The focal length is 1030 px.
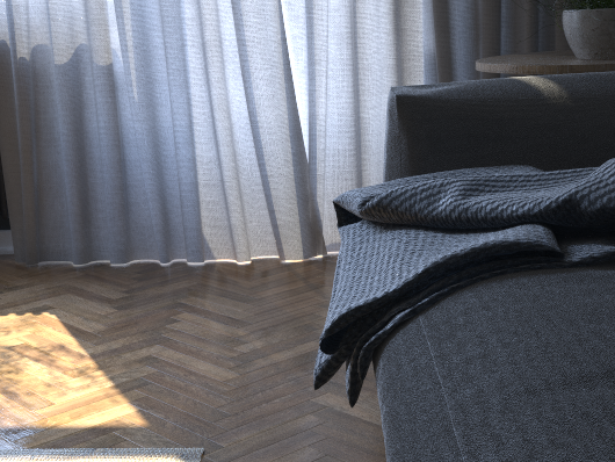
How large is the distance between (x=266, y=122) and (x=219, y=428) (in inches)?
53.0

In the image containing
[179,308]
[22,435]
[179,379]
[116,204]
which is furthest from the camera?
[116,204]

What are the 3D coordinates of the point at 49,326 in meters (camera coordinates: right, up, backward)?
(-0.66, -0.24, -2.58)

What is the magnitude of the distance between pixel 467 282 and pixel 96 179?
205cm

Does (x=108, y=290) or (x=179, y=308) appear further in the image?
(x=108, y=290)

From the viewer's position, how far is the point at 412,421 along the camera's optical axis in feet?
3.54

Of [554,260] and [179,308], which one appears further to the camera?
[179,308]

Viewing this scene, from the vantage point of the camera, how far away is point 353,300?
1.48m

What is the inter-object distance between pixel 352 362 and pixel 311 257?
5.79 feet

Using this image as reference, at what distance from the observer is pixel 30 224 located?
10.4 feet

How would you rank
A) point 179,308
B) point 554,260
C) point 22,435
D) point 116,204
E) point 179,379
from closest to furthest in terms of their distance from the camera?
point 554,260
point 22,435
point 179,379
point 179,308
point 116,204

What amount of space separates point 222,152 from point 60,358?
0.97 m

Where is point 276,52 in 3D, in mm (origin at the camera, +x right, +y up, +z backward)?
(-93, 529, -3066)

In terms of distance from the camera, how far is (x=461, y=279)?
4.47 feet

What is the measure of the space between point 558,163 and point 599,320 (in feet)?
2.83

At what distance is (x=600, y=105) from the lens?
6.40ft

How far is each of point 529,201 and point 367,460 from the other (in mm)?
570

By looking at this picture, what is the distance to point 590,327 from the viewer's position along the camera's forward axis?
43.6 inches

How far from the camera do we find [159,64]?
3.11 m

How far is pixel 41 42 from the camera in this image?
3112 mm

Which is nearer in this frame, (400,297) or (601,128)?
(400,297)

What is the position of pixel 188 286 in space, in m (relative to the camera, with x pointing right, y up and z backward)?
(-0.34, -0.16, -2.92)

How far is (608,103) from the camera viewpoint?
1.95 m
